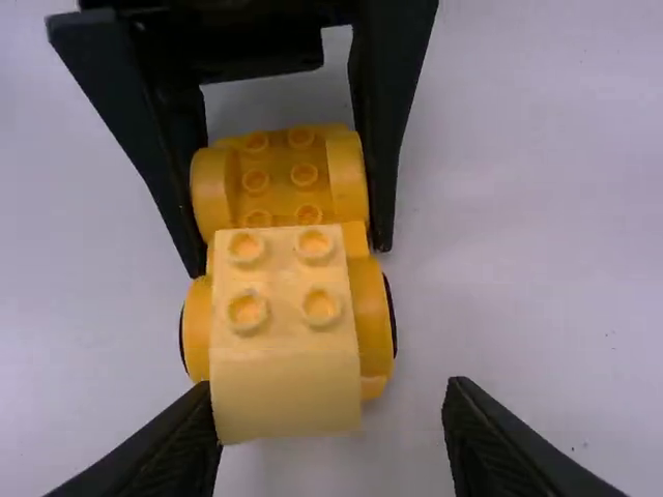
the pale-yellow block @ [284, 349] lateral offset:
Left by 0.5 inches.
